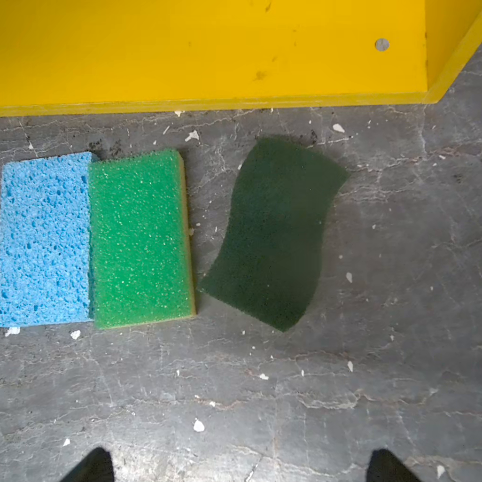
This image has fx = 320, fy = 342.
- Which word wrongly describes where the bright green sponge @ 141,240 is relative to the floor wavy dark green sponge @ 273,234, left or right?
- Right
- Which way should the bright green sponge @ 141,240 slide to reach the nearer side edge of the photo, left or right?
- Left
